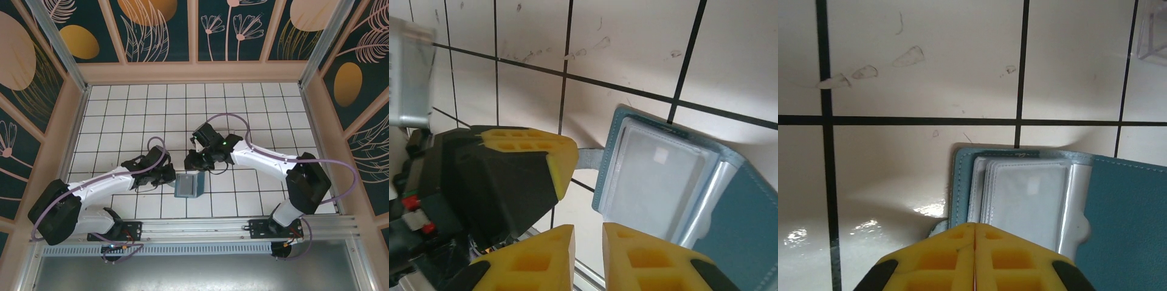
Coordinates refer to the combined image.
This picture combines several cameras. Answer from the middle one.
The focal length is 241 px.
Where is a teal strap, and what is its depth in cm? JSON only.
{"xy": [588, 158], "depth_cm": 22.3}
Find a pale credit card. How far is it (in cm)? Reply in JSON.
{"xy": [656, 176], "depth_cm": 17.8}
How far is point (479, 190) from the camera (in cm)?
12.7
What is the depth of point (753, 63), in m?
0.13
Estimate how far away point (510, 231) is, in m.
0.14
